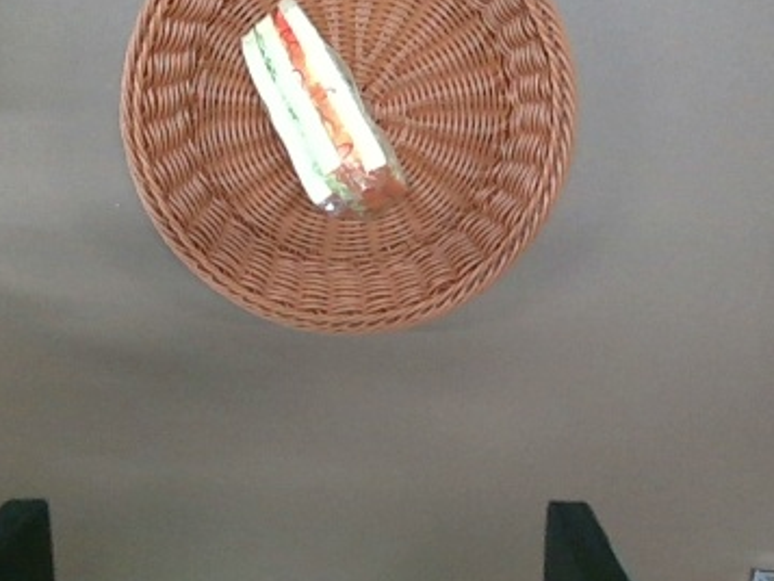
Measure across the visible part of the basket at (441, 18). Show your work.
Actual size ~ 29.0 cm
Edges: (122, 102), (573, 102)
Size in the image = 573 - 122 = 451 px
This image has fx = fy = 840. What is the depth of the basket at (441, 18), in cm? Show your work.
Distance from the camera = focal length * actual size / size in the image = 840 * 29.0 / 451 = 54.0 cm
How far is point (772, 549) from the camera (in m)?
0.688
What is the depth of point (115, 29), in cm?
58.0
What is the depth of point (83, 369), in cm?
64.0
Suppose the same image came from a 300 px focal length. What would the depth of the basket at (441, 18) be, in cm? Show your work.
Distance from the camera = focal length * actual size / size in the image = 300 * 29.0 / 451 = 19.3 cm
